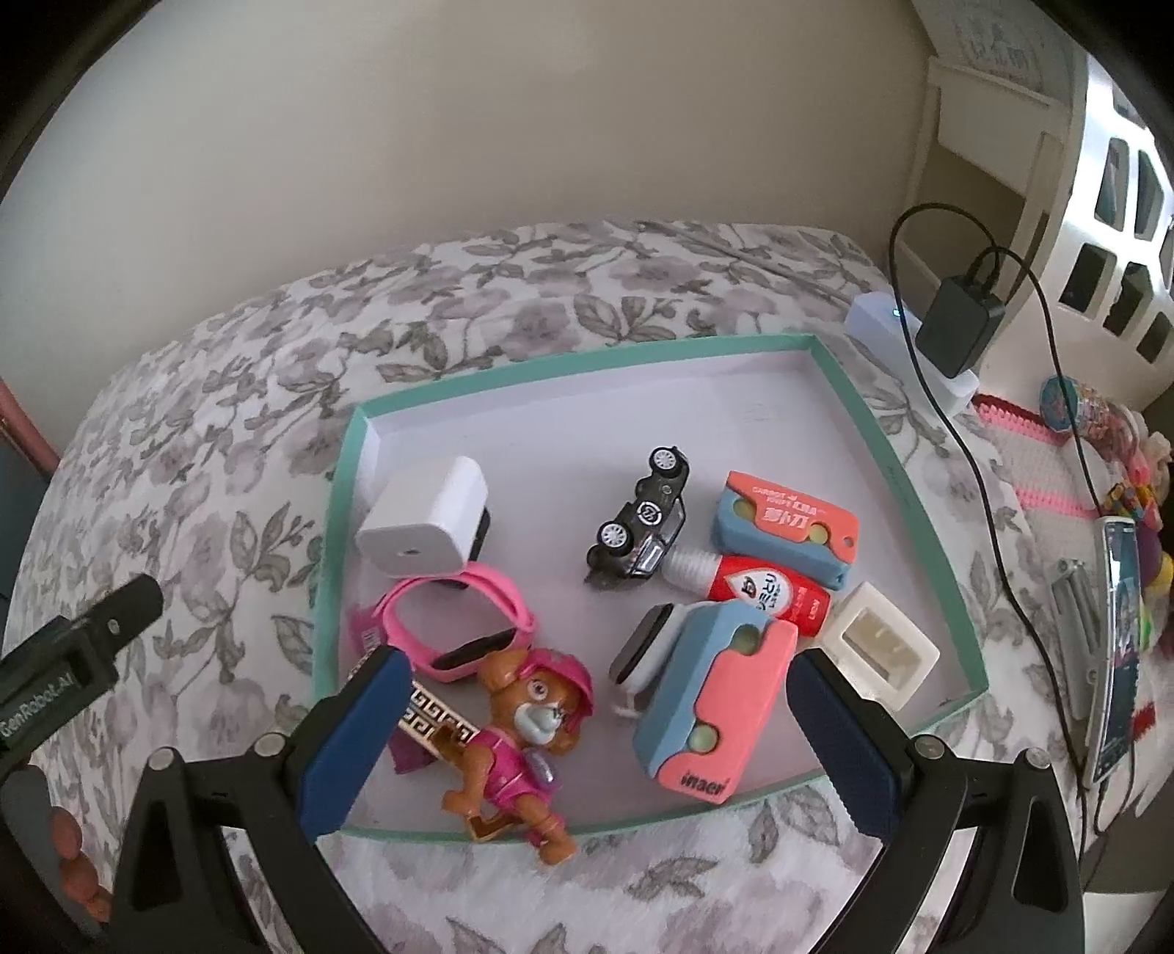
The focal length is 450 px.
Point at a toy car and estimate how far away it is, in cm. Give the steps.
Pixel: (629, 548)
Edge pixels: (602, 588), (684, 458)
Apparent size = √((684 - 602)² + (588 - 458)²) = 154 px
Real size ≈ 6.7 cm
Distance from the camera = focal length × real size / apparent size = 450 × 6.7 / 154 = 19.6 cm
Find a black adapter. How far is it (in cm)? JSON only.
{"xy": [943, 326], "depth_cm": 21.4}
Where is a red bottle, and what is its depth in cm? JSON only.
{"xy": [784, 594], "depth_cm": 17.4}
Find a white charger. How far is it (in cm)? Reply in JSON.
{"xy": [425, 525], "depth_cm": 14.6}
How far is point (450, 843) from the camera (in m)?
0.13
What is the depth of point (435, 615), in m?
0.20
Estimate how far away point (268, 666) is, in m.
0.19
